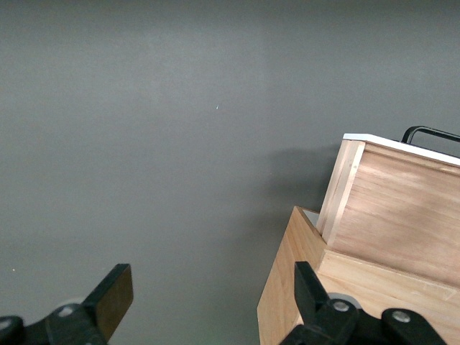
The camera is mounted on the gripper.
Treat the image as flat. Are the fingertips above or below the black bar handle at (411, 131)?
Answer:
below
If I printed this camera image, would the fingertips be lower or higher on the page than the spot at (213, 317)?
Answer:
higher
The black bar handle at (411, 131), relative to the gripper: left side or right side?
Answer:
right
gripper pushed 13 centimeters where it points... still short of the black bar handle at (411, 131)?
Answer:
yep
